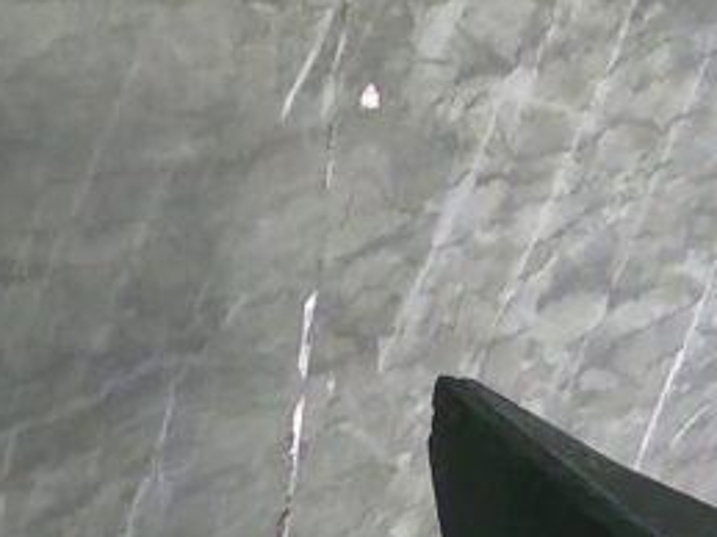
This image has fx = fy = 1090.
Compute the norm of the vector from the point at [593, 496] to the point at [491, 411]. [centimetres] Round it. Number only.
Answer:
3
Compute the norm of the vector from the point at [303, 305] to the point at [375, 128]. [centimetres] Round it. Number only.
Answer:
4
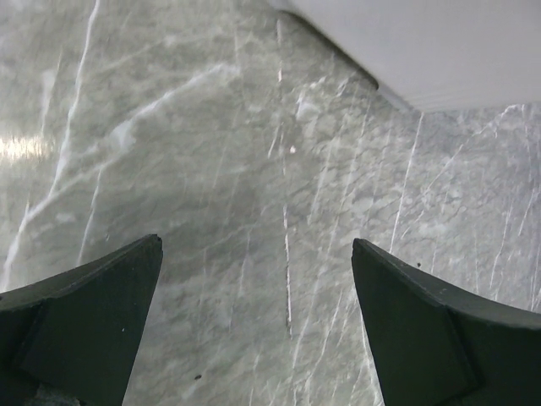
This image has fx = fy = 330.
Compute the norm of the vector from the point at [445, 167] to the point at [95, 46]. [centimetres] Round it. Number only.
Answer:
35
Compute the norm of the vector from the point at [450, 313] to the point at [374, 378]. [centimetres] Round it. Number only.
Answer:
29
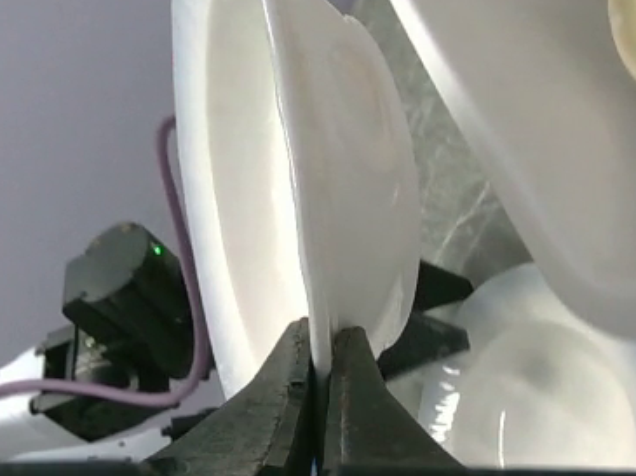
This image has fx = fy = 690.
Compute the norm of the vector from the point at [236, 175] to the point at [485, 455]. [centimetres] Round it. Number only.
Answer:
28
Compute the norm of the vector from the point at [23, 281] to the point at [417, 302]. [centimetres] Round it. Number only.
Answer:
53
